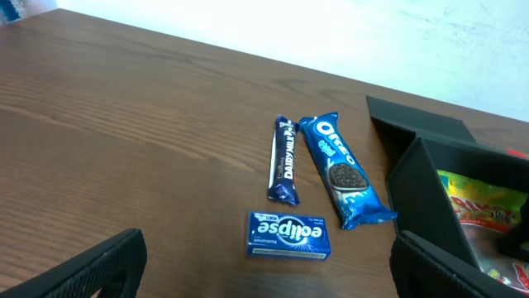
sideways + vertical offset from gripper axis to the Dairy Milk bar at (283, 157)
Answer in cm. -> Right: 2.1 centimeters, down: 7.7 centimeters
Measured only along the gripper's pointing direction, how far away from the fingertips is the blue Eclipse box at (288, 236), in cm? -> Approximately 11.5 centimeters
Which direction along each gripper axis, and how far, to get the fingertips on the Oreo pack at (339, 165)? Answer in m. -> Right: 0.084 meters, down: 0.081 meters, forward: 0.199 meters
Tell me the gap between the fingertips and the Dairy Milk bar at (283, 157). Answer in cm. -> Approximately 22.5 centimeters
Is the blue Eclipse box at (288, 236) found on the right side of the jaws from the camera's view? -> Yes
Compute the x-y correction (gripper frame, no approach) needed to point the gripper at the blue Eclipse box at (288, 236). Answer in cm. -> Right: 2.1 centimeters, down: 10.7 centimeters
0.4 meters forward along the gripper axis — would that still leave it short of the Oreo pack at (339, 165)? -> No
